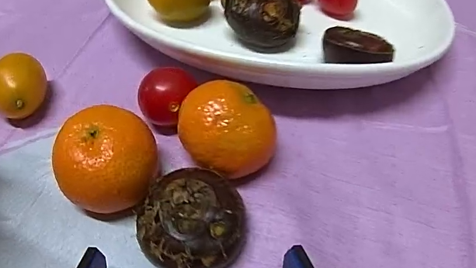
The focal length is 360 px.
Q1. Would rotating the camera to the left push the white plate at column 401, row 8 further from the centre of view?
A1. Yes

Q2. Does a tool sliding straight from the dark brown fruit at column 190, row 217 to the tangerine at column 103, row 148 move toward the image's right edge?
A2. No

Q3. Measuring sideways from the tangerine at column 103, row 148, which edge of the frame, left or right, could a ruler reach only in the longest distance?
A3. Right

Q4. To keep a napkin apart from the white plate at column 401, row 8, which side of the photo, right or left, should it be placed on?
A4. Left

